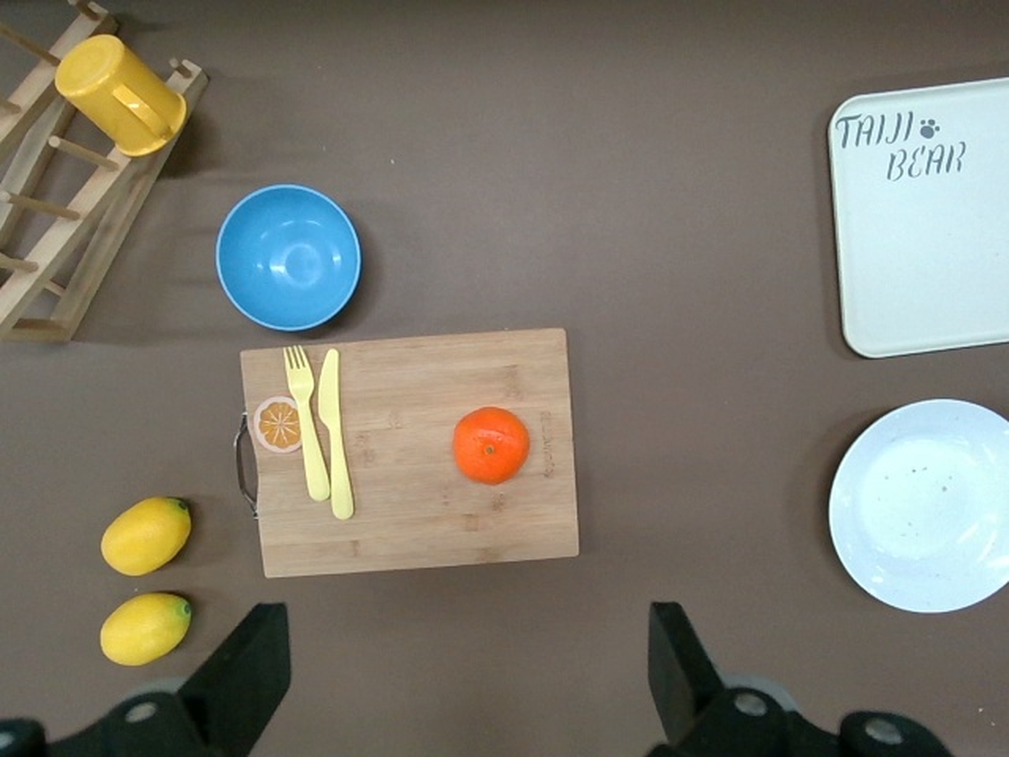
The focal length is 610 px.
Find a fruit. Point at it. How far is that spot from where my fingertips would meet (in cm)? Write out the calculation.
Where the fingertips would meet: pixel (471, 616), depth ≈ 16.4 cm
Fruit: pixel (148, 535), depth ≈ 58.8 cm
Ahead = object depth − fingertip depth = 58.8 − 16.4 = 42.4 cm
Right of the fingertips ≈ -34.0 cm
Down from the fingertips ≈ 8.3 cm
Straight-line distance = √(ahead² + right² + down²) = √(42.4² + (-34.0)² + 8.3²) = 55.0 cm
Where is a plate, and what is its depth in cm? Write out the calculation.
Position in the image: (919, 495)
Edges: (919, 402), (919, 611)
Size in pixels = 611 − 402 = 209 px
Physical size ≈ 22.1 cm
Depth = focal length × physical size ÷ size in pixels = 610 × 22.1 ÷ 209 = 64.5 cm
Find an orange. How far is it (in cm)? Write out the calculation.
Position in the image: (492, 437)
Edges: (491, 407), (491, 483)
Size in pixels = 483 − 407 = 76 px
Physical size ≈ 7.2 cm
Depth = focal length × physical size ÷ size in pixels = 610 × 7.2 ÷ 76 = 57.8 cm
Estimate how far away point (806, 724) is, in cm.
10.6
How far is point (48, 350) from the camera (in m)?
0.624
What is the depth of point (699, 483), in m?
0.645
